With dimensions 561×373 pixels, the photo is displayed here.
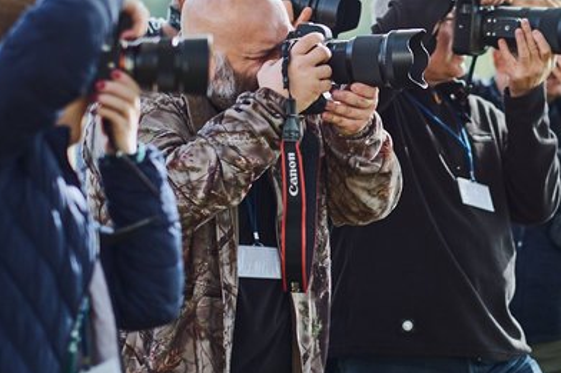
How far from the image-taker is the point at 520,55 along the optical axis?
3147mm

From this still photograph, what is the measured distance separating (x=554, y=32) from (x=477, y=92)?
79cm

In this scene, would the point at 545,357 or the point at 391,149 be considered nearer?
the point at 391,149

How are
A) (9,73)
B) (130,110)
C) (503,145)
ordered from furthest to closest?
1. (503,145)
2. (130,110)
3. (9,73)

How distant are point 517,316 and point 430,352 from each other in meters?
0.99

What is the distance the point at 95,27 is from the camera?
5.58 feet

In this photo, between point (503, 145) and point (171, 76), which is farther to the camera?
point (503, 145)

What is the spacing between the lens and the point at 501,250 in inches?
125

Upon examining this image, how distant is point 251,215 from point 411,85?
625 mm

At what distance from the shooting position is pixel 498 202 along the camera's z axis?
127 inches

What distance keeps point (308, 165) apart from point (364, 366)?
2.27ft

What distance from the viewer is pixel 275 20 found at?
2.69 metres

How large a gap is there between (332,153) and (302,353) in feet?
1.70

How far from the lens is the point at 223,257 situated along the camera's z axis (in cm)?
249

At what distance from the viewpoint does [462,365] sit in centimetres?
300

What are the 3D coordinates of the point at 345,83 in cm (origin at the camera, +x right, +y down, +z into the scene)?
(15, -24, 259)

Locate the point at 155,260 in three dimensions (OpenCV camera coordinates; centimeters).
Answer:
(-23, 14, 205)

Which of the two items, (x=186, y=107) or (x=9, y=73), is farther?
(x=186, y=107)

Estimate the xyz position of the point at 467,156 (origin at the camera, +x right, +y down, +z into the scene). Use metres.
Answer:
(0.55, -0.09, 3.20)

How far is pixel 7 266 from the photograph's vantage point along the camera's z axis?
5.69ft

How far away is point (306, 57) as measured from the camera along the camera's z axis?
250cm

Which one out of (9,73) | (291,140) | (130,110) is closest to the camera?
(9,73)

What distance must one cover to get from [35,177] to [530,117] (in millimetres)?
1821
